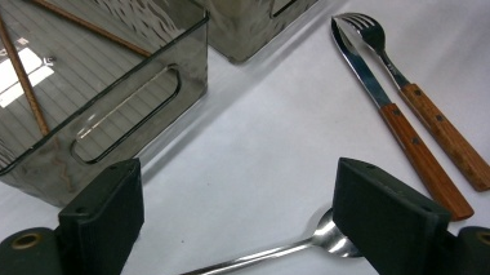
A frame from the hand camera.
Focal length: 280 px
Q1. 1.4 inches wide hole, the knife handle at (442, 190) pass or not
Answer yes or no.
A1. Yes.

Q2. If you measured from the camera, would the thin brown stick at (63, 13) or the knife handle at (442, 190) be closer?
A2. The knife handle.

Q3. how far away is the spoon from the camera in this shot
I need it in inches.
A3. About 7.4 inches.

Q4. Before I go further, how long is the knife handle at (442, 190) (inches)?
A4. About 3.8 inches.

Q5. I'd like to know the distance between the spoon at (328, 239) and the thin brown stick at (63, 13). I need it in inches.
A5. About 12.3 inches.

